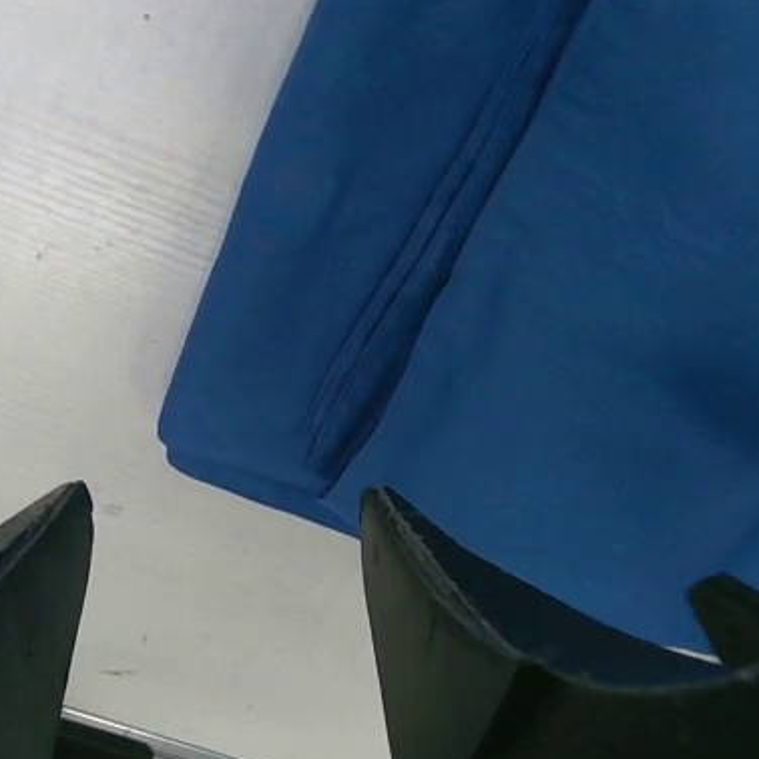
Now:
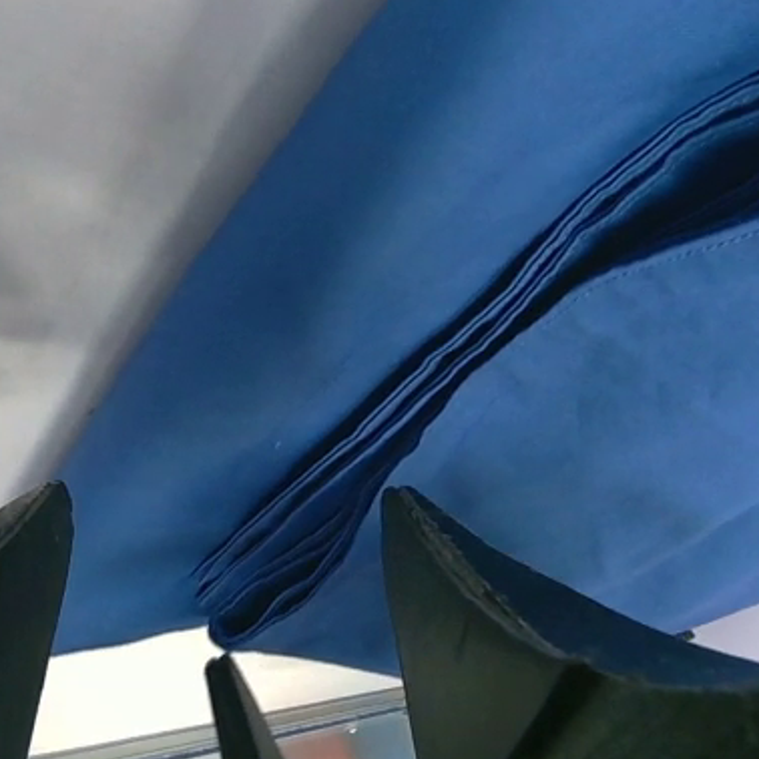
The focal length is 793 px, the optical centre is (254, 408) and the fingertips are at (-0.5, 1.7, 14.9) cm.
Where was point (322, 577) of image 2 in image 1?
[377, 424]
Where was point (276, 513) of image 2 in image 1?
[352, 352]
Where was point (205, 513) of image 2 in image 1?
[302, 348]
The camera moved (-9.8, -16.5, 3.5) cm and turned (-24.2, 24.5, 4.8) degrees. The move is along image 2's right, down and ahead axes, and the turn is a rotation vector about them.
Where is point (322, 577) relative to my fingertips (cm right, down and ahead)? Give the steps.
Same point in image 1: (377, 424)
Lens distortion: small
Without the rotation = (377, 424) rotated by (24.2, -24.5, -4.8) degrees = (7, 64)
Disparity in y = 64 - 577 = -513 px
Pixels from centre = 64 - 408 = -344 px
Depth = (focal length * move down - pixels from centre * move ahead) / disparity = (793 * (-16.5) - (-344) * 3.5) / (-513) = (-13084.5 - (-1204)) / (-513) = -11880.5 / (-513) = 23.2 cm
Right of the camera = (x - centre x) * depth / focal length = (322 - 254) * 23.2 / 793 = 2.0 cm
Down from the camera = (y - centre y) * depth / focal length = (577 - 408) * 23.2 / 793 = 4.9 cm
Offset = (right, down, depth) - fingertips = (2.0, 4.9, 23.2) - (-0.5, 1.7, 14.9) = (2.5, 3.2, 8.3) cm
Would the fingertips close on that exact spot? no
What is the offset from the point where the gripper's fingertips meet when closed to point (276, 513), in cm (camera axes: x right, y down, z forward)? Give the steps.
Same point in image 1: (352, 352)
Lens distortion: small
Without the rotation = (352, 352) rotated by (24.2, -24.5, -4.8) degrees = (-34, -29)
Disparity in y = -29 - 513 = -542 px
Pixels from centre = -29 - 408 = -437 px
Depth = (focal length * move down - pixels from centre * move ahead) / disparity = (793 * (-16.5) - (-437) * 3.5) / (-542) = (-13084.5 - (-1529.5)) / (-542) = -11555 / (-542) = 21.3 cm
Right of the camera = (x - centre x) * depth / focal length = (276 - 254) * 21.3 / 793 = 0.6 cm
Down from the camera = (y - centre y) * depth / focal length = (513 - 408) * 21.3 / 793 = 2.8 cm
Offset = (right, down, depth) - fingertips = (0.6, 2.8, 21.3) - (-0.5, 1.7, 14.9) = (1.1, 1.1, 6.4) cm
Would the fingertips close on that exact spot? no
